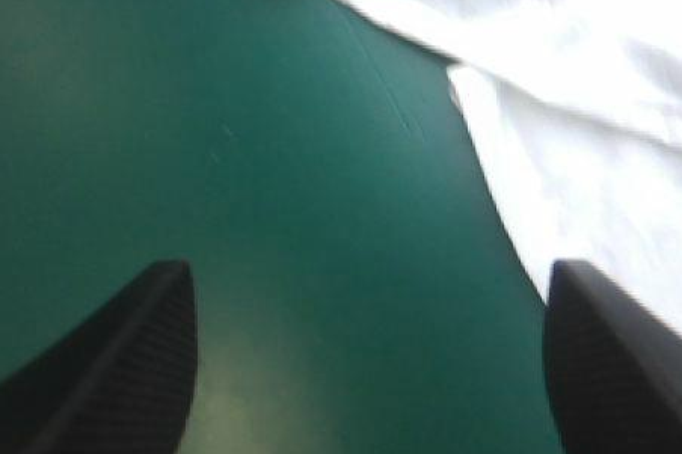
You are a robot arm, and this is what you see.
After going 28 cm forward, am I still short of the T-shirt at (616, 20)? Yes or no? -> No.
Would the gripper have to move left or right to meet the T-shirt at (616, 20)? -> Right.
